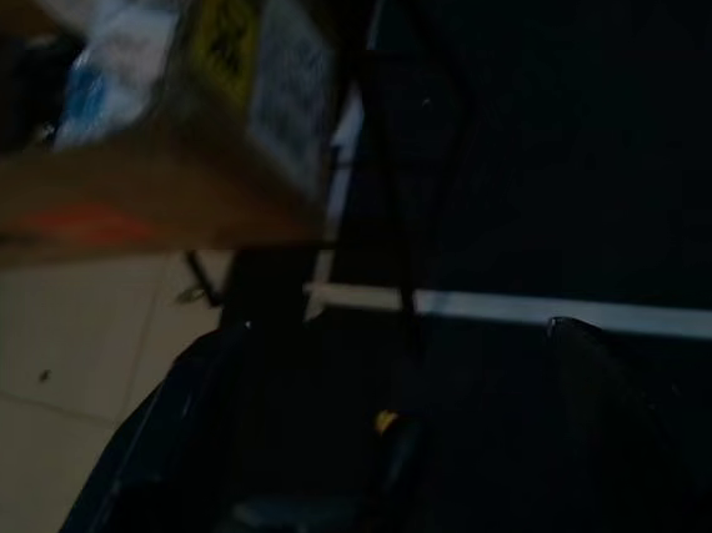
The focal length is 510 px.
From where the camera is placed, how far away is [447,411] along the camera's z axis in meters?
0.673

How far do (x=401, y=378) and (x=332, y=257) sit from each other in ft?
0.729

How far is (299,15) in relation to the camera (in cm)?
37.2

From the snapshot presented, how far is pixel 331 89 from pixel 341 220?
406mm

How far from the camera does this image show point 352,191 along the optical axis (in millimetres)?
824

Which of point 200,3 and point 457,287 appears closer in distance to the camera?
point 200,3

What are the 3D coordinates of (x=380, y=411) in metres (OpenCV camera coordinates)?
(0.034, 0.201, 0.703)

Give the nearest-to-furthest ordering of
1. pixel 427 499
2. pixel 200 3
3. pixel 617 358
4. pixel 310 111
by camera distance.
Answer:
pixel 617 358, pixel 200 3, pixel 310 111, pixel 427 499

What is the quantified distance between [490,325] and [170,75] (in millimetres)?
541

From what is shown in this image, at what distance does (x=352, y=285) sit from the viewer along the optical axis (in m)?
0.778

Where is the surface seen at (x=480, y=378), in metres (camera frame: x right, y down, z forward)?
(0.165, 0.149, 0.671)

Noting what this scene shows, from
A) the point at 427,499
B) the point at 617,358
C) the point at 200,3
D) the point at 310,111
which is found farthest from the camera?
the point at 427,499

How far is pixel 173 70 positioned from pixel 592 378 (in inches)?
9.77

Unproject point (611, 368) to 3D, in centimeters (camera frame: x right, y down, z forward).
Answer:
(4.2, 1.7, 8.3)

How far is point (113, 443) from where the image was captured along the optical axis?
0.244 ft

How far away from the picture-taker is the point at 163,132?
25.4cm

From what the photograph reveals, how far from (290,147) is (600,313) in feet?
1.593

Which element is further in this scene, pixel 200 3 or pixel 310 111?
pixel 310 111

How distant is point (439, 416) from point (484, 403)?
0.062 m

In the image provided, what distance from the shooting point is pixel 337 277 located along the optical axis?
791mm

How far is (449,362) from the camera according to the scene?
2.272 ft

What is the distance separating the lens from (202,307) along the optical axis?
894 mm

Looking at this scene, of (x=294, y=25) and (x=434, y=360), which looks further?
(x=434, y=360)
